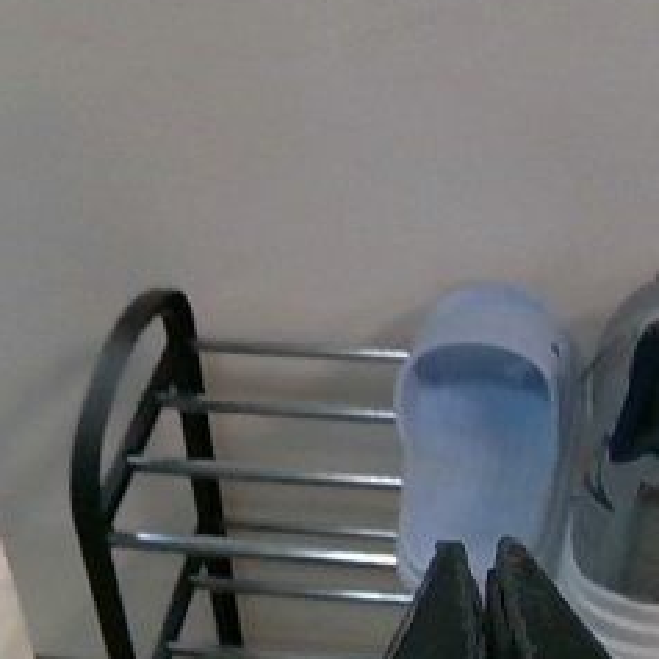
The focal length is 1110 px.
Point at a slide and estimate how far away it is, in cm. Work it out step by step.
Position in the image: (477, 436)
Endpoints: (400, 437), (571, 437)
Size in the image = 571 − 400 = 171 px
Physical size ≈ 9.2 cm
Distance from the camera = focal length × physical size ÷ size in the image = 1110 × 9.2 ÷ 171 = 59.7 cm
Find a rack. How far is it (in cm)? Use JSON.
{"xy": [131, 455], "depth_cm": 62.6}
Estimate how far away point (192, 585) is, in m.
0.754
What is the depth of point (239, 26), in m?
0.619
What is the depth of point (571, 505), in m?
0.551
